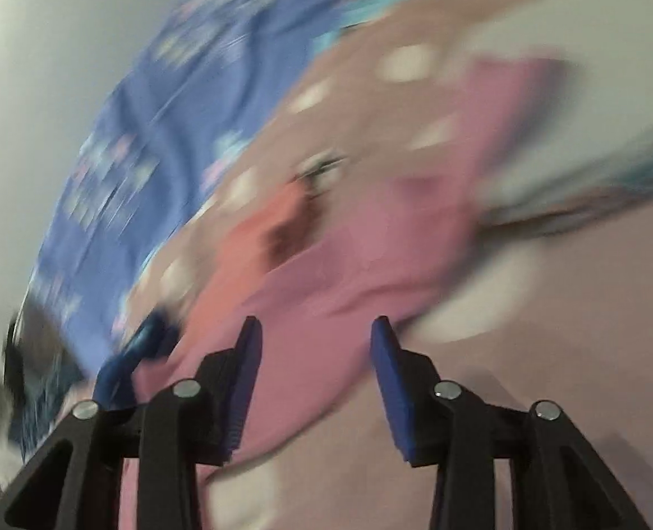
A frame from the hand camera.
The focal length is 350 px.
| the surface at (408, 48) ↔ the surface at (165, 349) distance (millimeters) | 582 |
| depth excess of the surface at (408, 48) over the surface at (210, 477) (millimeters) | 175 |
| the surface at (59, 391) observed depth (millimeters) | 930 |
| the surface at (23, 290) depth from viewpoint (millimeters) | 1011 |
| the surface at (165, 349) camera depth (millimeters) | 488 |
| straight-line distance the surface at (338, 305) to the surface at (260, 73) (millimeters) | 784 |
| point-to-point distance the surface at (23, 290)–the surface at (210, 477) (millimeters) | 1389 |
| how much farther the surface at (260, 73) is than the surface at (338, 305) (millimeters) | 556 |
